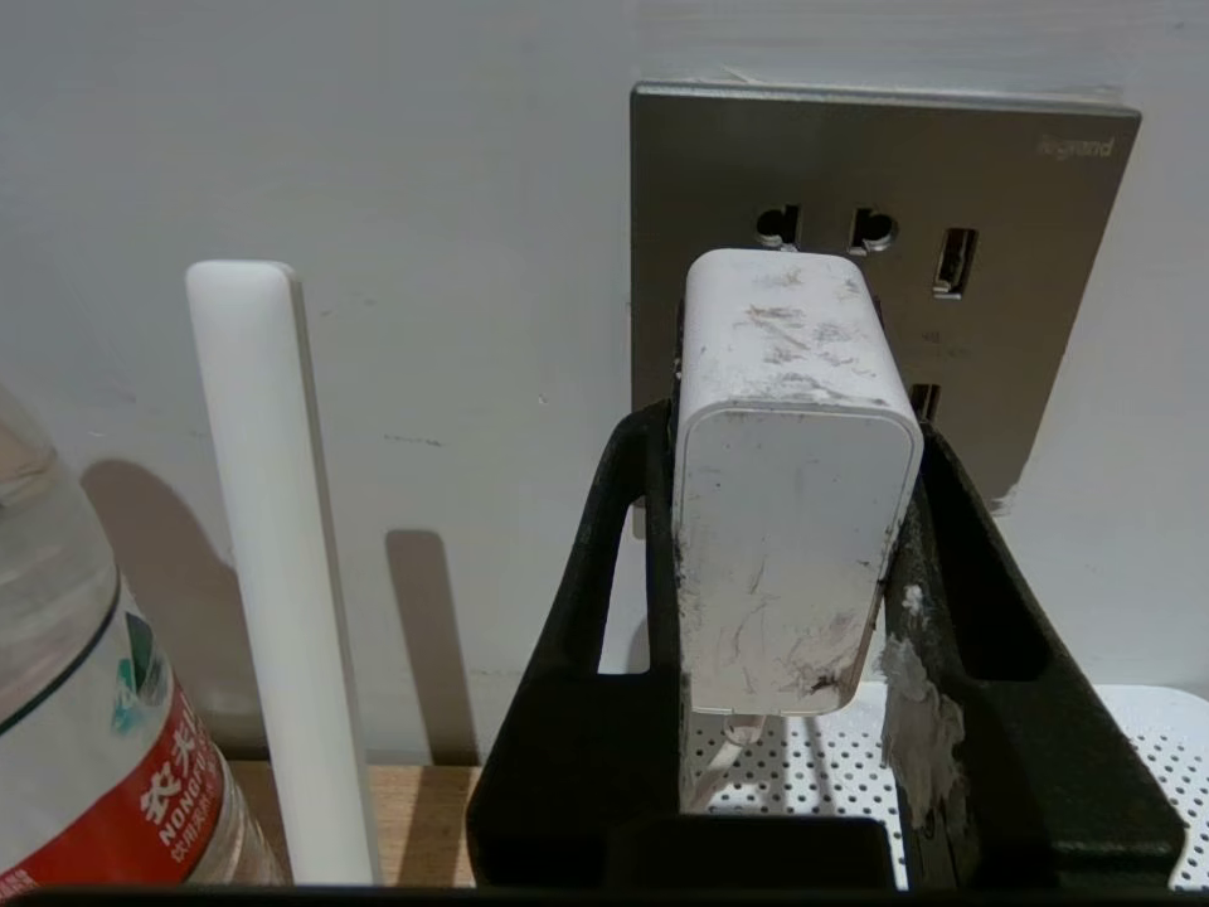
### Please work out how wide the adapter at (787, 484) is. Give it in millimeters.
29 millimeters.

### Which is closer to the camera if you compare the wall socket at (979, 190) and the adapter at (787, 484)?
The adapter.

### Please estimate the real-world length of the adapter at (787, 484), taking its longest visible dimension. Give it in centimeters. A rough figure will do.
7 centimeters.

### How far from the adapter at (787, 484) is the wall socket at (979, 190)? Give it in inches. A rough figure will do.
3 inches.

